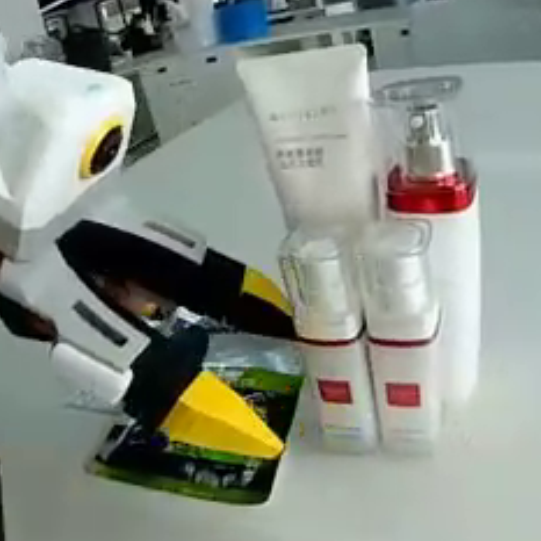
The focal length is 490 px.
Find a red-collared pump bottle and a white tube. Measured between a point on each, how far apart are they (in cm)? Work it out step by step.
Red-collared pump bottle: pixel (428, 172), depth ≈ 19.1 cm
White tube: pixel (309, 96), depth ≈ 20.4 cm
Gap across the image ≈ 5.9 cm
Depth gap = 20.4 − 19.1 = 1.3 cm
Distance = √(gap across the image² + depth gap²) = √(5.9² + 1.3²) = 6.0 cm
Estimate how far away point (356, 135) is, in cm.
20.4
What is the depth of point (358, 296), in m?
0.19
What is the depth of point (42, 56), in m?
3.41
